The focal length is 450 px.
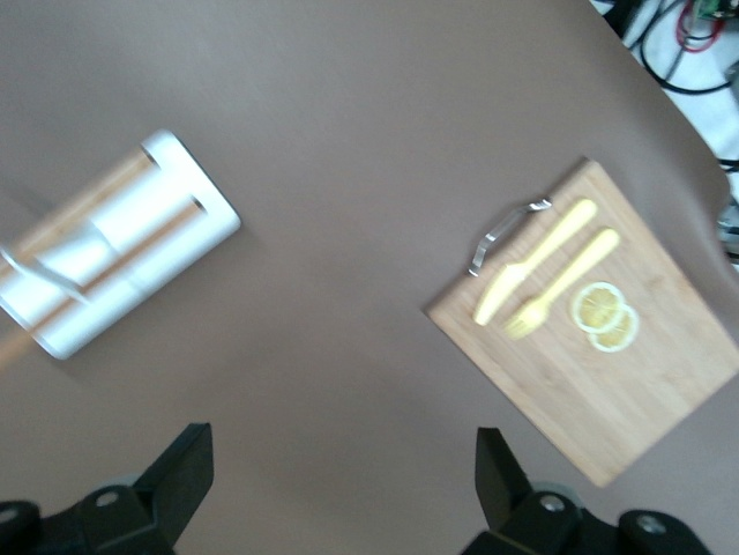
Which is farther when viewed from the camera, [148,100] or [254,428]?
[254,428]

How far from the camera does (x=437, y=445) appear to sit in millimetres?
533

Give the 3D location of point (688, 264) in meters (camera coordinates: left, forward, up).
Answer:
(-0.366, 0.514, 0.021)

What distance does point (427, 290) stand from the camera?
0.489m

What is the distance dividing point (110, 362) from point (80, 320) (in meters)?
0.053

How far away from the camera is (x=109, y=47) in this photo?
0.402 metres

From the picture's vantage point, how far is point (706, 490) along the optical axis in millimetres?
592

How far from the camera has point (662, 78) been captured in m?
0.464

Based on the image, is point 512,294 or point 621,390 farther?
point 621,390

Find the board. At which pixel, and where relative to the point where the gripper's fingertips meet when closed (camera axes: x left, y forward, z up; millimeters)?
(647, 393), offset (-342, 373, -72)

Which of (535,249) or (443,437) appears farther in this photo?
(443,437)

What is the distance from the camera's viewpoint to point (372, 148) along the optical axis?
448 mm

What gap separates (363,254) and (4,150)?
0.350 meters

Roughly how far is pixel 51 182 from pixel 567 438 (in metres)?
0.625

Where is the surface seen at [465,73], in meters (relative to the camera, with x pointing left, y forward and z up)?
(-0.092, 0.441, 0.207)

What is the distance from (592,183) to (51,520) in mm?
508

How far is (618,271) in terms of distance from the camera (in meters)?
0.494

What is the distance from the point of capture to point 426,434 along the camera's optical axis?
1.734 ft

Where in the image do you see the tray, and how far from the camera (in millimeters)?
(195, 202), 347 millimeters
